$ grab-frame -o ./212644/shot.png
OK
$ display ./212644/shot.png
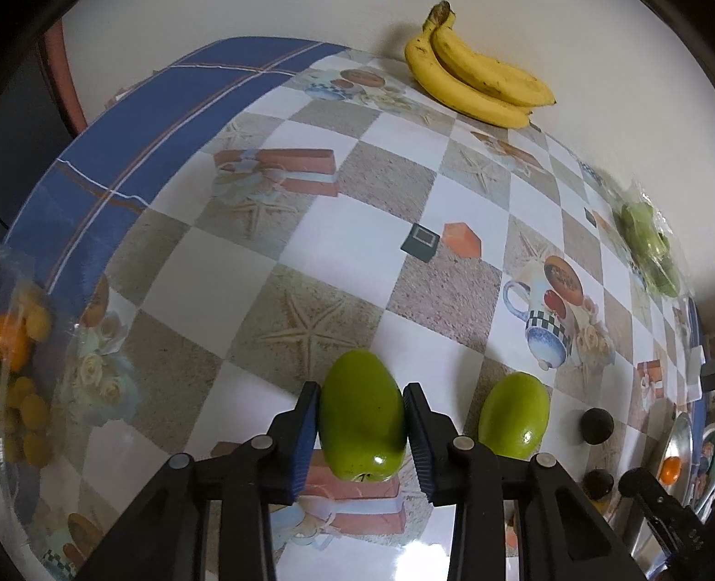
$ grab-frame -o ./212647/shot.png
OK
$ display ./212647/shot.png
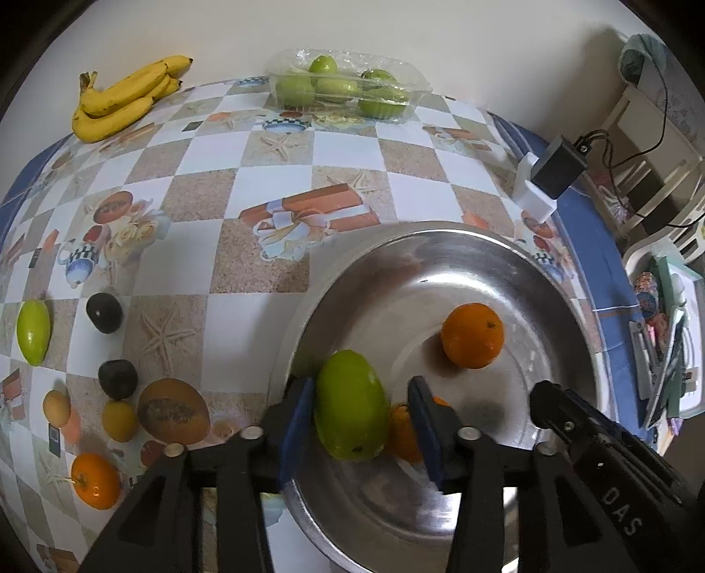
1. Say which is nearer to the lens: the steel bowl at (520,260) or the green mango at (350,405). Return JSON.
{"estimate": "green mango"}
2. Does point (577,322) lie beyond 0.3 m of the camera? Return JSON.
{"estimate": false}
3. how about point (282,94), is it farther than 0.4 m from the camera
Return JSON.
{"estimate": false}
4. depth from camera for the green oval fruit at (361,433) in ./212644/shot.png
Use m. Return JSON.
{"estimate_m": 0.092}
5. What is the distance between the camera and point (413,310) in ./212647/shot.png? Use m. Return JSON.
{"estimate_m": 0.175}
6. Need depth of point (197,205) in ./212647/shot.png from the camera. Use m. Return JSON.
{"estimate_m": 0.178}
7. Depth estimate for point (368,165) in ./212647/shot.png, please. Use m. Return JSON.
{"estimate_m": 0.224}
